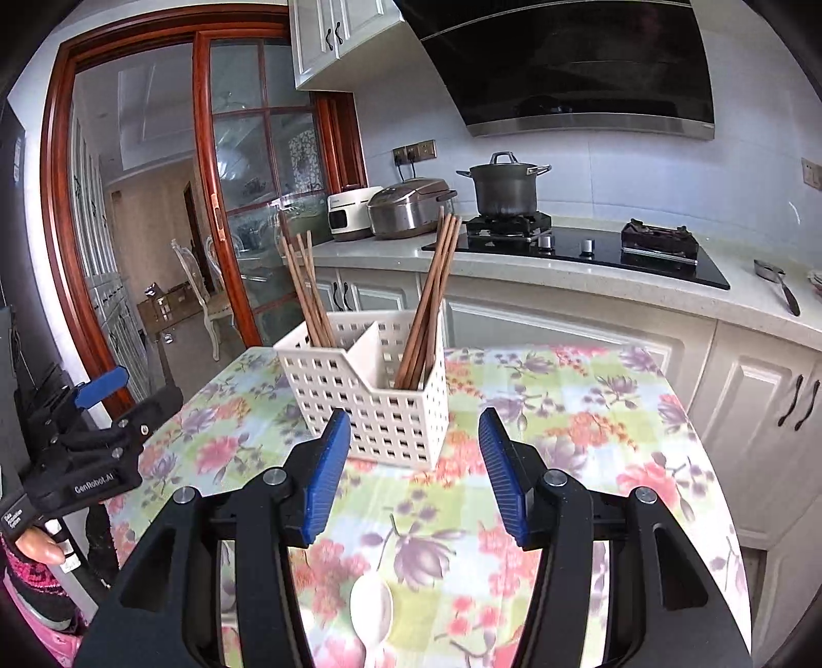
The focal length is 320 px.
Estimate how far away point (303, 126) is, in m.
1.353
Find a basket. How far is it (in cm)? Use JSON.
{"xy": [398, 427], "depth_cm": 29.0}
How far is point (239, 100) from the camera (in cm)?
103.7
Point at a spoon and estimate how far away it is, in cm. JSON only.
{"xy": [372, 604], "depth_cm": 17.8}
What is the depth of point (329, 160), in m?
1.490
